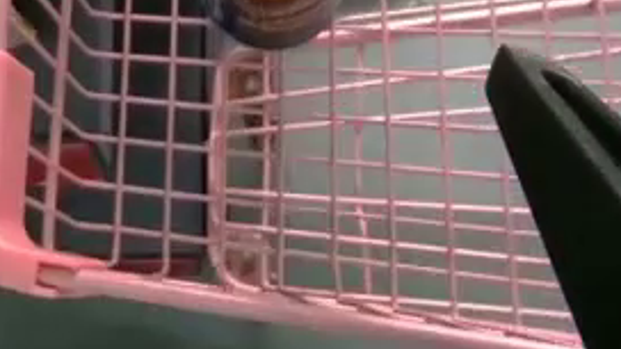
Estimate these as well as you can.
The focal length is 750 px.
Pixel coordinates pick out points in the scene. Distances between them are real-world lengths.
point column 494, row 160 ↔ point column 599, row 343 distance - 885 millimetres
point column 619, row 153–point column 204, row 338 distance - 863 millimetres
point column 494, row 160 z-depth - 976 millimetres
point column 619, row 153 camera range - 111 millimetres
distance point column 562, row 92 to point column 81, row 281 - 157 millimetres
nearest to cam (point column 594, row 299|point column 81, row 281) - Point column 594, row 299
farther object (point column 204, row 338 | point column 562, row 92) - Point column 204, row 338
